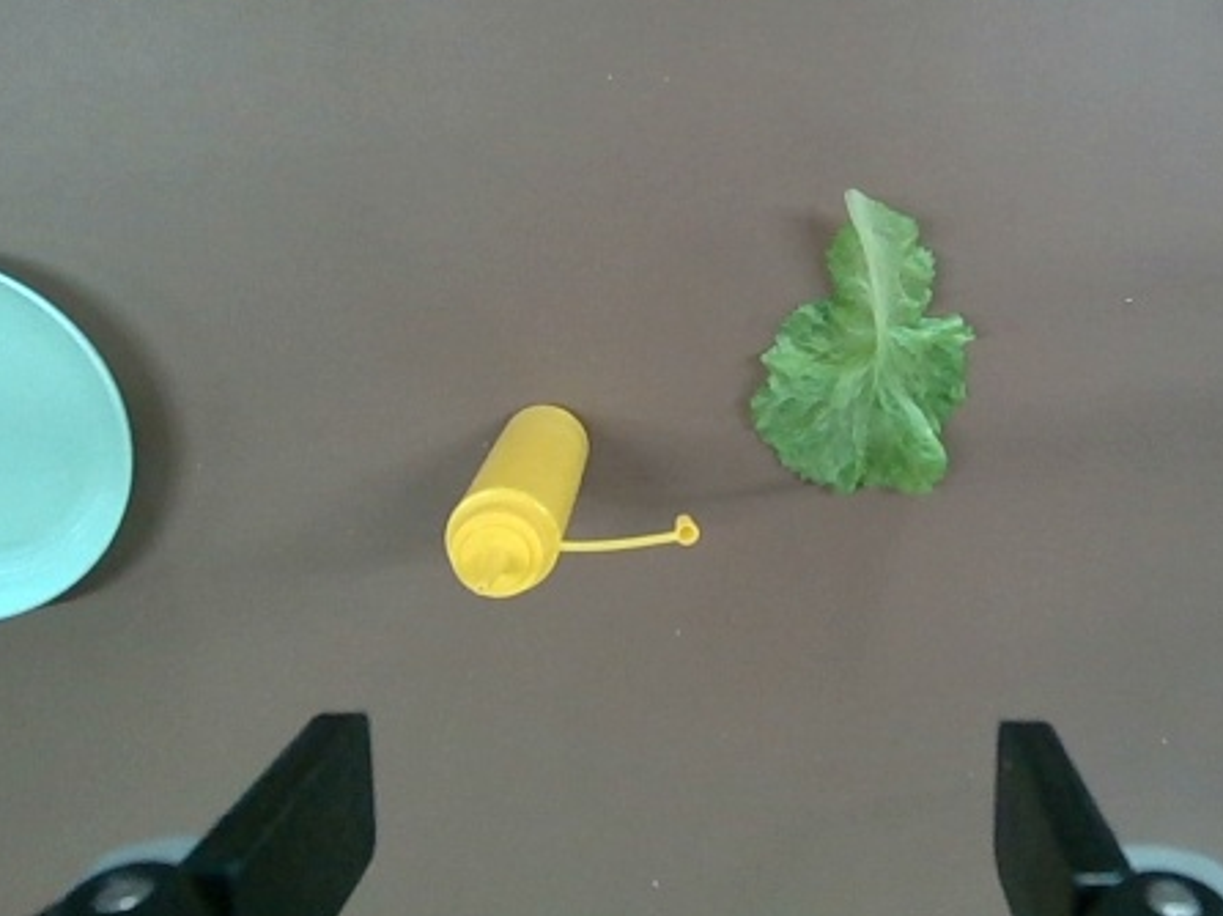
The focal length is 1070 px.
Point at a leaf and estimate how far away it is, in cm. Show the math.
Pixel: (862, 388)
Opposite edges: (820, 480), (934, 258)
Span in pixels = sqrt((934 - 820)**2 + (480 - 258)**2) = 250 px
True span ~ 13.6 cm
Depth = focal length * true span / span in pixels = 1070 * 13.6 / 250 = 58.2 cm
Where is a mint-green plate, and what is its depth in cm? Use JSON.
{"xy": [4, 423], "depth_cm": 54.8}
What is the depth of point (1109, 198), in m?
0.573
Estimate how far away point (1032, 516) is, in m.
0.613
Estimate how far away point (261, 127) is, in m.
0.530
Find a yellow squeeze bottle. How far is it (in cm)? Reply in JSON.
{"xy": [511, 519], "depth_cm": 43.0}
